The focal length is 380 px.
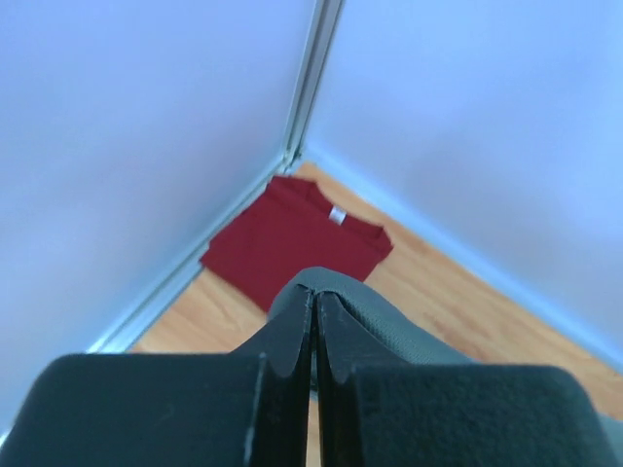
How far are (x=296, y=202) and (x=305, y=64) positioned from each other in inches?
8.69

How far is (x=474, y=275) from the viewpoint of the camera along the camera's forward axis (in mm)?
713

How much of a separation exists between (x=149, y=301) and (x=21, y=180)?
318 millimetres

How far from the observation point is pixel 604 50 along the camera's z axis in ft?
1.33

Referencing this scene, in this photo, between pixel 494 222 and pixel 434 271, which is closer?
pixel 494 222

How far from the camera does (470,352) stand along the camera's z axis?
2.097 ft

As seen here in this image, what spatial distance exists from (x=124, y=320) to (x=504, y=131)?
60.1 centimetres

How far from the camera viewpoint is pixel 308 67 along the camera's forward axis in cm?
59.8

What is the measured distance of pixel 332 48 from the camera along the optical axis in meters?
0.58

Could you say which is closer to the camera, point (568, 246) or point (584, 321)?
point (568, 246)

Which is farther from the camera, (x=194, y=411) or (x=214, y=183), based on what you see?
(x=214, y=183)

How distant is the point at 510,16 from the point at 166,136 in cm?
40.6

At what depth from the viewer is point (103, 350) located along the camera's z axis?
1.713 feet

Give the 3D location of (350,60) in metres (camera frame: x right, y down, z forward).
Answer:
(0.050, -0.268, 0.578)

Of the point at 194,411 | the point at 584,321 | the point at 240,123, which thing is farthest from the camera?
the point at 584,321

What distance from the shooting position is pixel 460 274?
27.82 inches

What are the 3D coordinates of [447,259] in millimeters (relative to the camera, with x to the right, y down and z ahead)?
(243, 43, 715)

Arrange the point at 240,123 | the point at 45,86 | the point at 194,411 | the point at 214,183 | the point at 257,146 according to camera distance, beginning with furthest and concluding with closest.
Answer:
the point at 257,146
the point at 214,183
the point at 240,123
the point at 45,86
the point at 194,411

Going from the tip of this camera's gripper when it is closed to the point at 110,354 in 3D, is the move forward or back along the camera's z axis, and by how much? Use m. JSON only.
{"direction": "back", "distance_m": 0.116}

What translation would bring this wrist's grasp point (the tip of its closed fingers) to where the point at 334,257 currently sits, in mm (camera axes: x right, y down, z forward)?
(28, 14, 480)

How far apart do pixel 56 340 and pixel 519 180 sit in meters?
0.66

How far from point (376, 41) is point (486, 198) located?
300 mm

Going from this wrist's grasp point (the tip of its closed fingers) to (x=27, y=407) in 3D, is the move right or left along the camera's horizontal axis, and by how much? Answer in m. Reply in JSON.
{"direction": "left", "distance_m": 0.023}

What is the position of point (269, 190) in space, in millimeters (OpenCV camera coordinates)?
(-84, -79, 655)

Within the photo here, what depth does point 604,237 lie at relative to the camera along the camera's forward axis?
1.808 feet

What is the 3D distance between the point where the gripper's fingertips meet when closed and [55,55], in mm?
236

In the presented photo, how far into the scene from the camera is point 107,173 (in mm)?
354
